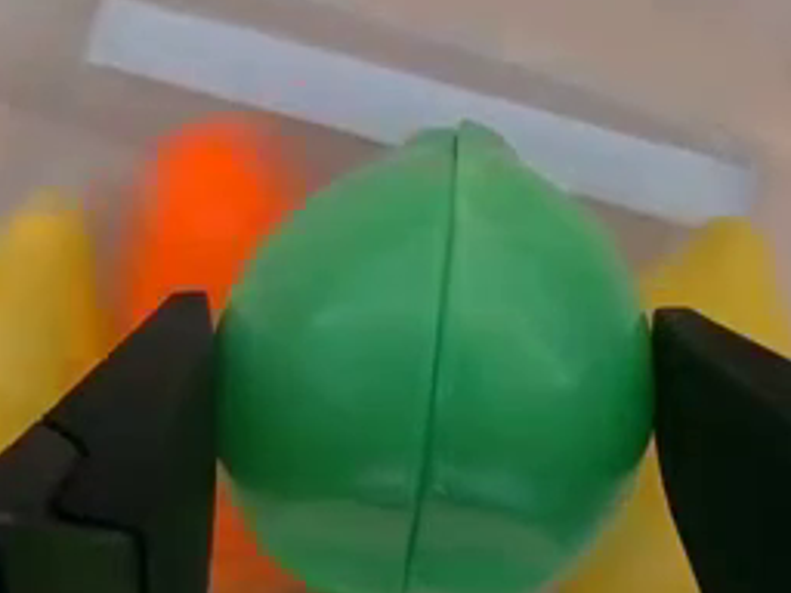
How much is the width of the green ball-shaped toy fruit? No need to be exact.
2 inches
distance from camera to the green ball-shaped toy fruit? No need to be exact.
4 inches
